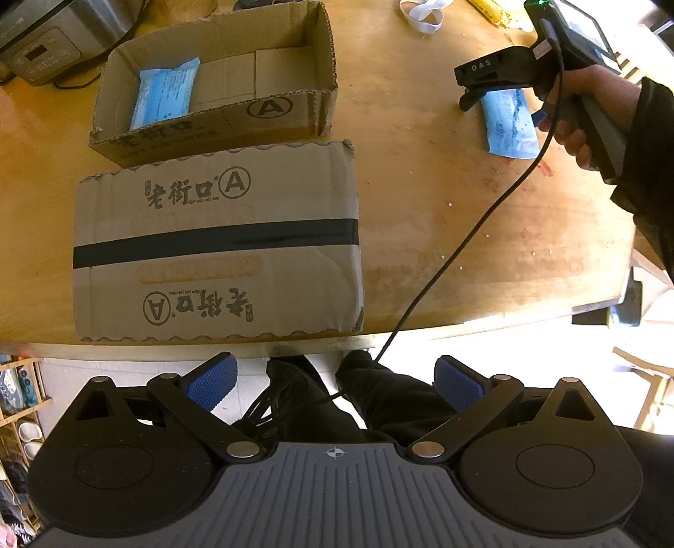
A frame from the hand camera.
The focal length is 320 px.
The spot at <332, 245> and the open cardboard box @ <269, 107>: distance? about 5.0 in
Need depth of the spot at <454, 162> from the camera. about 11.7 in
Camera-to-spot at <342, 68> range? about 11.4 in
